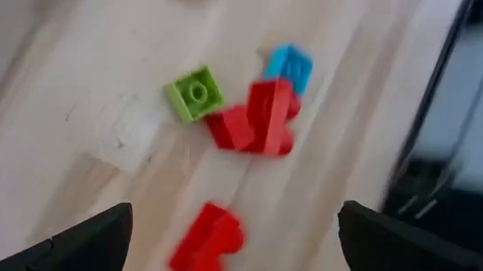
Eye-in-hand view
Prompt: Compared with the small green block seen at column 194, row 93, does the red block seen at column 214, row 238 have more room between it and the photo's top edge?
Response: yes

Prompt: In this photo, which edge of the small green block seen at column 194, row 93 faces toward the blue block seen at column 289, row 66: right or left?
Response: right

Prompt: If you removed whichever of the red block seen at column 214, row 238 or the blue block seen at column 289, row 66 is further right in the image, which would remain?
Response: the red block

